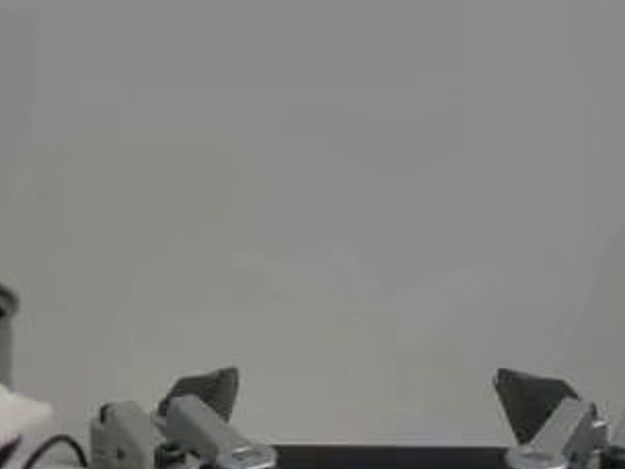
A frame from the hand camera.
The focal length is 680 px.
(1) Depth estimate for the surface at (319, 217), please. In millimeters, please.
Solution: Around 581 mm
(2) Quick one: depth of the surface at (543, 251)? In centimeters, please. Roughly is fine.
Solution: Around 53 cm
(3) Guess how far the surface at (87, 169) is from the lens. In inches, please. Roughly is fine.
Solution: Around 25 in
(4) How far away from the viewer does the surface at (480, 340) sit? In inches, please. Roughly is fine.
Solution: Around 22 in
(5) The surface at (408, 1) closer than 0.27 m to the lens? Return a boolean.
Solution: False
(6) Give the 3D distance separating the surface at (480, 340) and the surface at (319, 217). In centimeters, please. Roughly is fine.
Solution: Around 17 cm
